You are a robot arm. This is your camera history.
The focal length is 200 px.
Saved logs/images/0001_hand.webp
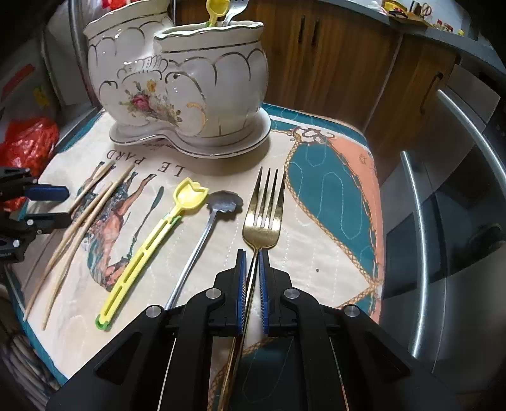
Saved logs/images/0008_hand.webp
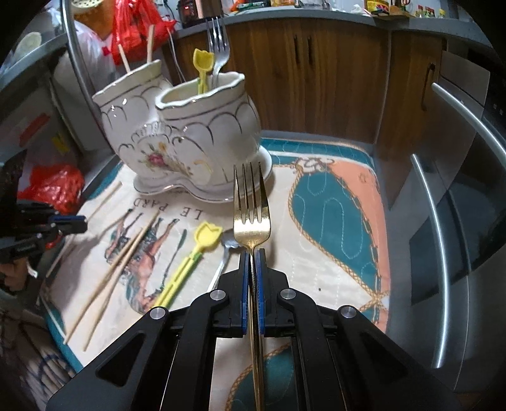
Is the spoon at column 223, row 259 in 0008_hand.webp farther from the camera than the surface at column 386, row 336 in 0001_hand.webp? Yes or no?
Yes.
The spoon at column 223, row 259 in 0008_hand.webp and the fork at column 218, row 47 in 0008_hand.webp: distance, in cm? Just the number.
20.7
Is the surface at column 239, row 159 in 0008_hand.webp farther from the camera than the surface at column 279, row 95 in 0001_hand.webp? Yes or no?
No.
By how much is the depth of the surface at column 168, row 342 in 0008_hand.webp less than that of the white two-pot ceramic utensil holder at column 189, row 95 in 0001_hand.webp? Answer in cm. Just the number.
4.8
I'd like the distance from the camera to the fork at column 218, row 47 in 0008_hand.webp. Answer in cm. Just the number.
14.3
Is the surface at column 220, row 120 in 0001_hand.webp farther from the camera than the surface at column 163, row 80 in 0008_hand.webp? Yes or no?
No.
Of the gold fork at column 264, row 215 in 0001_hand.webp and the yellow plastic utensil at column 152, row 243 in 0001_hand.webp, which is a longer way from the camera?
gold fork
